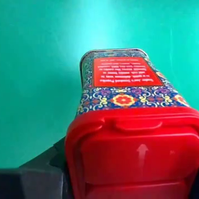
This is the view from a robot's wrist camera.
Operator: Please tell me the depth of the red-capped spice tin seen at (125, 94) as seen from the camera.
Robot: 6.8 cm
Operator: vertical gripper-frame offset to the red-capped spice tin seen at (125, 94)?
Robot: 3.4 cm up
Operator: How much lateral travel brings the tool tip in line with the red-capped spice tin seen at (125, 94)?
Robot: 0.5 cm left
